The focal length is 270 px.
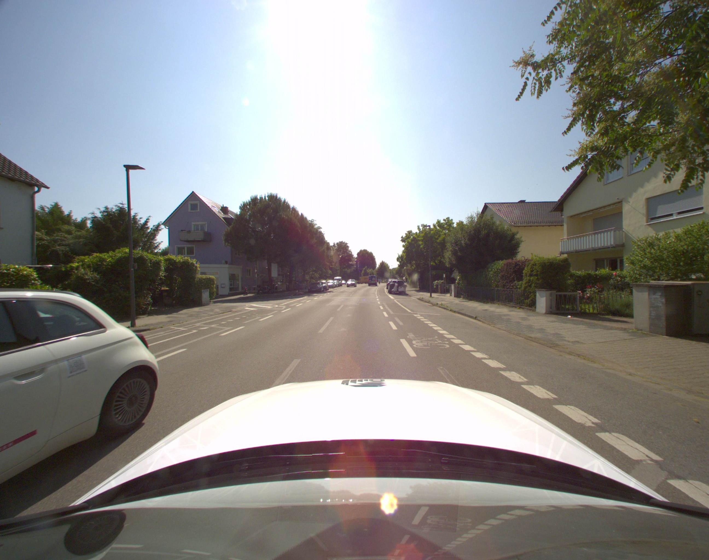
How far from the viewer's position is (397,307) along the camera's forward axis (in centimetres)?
1455

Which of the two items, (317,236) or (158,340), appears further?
(317,236)

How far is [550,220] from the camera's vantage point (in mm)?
26305

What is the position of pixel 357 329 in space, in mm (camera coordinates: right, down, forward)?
(-64, 1498, 7852)

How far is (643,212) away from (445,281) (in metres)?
14.8

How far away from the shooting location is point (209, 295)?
18.3 meters

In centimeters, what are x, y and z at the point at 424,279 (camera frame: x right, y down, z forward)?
(851, 17, 3489)

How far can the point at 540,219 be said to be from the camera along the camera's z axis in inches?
1048

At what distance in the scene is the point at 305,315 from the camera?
1119 centimetres

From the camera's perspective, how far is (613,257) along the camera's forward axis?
56.5 feet

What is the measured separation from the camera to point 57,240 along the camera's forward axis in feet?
48.7

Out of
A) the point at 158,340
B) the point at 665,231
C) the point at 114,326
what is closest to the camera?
the point at 114,326

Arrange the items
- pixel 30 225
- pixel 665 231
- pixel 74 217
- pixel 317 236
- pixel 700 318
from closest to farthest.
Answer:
pixel 700 318 < pixel 665 231 < pixel 30 225 < pixel 74 217 < pixel 317 236

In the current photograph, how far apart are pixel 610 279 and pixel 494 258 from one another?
5984 mm

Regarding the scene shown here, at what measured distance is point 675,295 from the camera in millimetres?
6391

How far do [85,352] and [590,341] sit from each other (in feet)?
29.7

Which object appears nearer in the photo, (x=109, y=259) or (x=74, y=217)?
(x=109, y=259)

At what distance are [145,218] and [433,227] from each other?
96.6 feet

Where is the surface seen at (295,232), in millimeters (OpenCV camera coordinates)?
(-7563, -5373, 31269)

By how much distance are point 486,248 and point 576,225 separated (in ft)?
24.2

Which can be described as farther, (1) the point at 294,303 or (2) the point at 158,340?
(1) the point at 294,303

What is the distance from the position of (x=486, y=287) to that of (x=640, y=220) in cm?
841

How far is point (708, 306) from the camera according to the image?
20.5 feet
